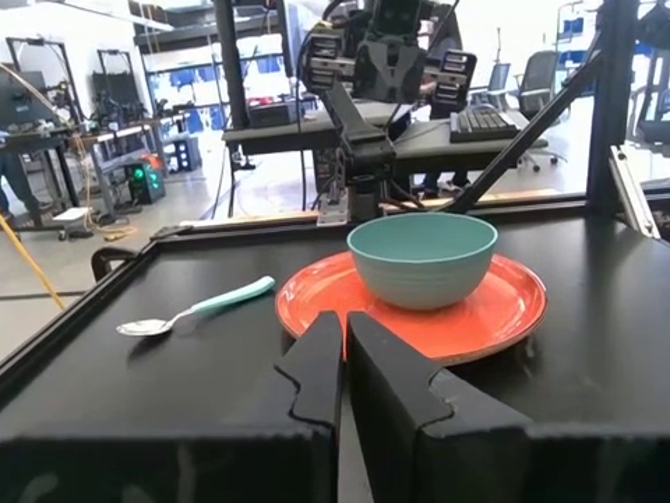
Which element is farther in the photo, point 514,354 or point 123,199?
point 123,199

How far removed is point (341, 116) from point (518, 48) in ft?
13.411

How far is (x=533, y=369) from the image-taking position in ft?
1.265

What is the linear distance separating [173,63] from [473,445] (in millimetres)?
5931

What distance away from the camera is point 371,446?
3.29 inches

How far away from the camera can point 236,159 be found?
1.343 meters

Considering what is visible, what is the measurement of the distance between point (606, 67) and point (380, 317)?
0.507m

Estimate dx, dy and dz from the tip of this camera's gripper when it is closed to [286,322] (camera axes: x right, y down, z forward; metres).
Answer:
(-0.050, 0.049, 0.328)

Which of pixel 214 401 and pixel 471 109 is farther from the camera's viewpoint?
pixel 471 109

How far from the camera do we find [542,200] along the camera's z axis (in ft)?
2.555

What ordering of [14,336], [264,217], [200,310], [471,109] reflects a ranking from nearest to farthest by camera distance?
[200,310]
[264,217]
[471,109]
[14,336]

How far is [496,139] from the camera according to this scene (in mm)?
1069

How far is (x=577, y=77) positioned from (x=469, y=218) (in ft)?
1.114

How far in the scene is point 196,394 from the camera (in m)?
0.392

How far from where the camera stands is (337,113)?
2.434 ft

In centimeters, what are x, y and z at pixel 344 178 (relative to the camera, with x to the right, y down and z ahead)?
(1.4, -12.0, 74.8)

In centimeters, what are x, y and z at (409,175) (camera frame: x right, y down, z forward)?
(18.0, -18.5, 111.8)

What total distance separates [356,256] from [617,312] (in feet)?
0.847

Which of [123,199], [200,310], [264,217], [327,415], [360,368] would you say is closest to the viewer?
[327,415]

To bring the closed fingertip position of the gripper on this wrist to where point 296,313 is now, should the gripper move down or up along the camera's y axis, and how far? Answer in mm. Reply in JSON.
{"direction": "down", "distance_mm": 44}

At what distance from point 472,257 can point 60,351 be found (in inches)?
17.50

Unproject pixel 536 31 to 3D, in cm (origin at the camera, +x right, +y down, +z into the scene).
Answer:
(175.7, -192.4, 406.8)

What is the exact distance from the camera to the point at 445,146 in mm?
1090

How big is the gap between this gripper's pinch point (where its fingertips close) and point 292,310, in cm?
36.4

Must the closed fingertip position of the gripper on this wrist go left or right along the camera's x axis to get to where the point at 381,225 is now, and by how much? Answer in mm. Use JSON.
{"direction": "right", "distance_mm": 52}

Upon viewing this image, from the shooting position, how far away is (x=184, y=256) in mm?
741
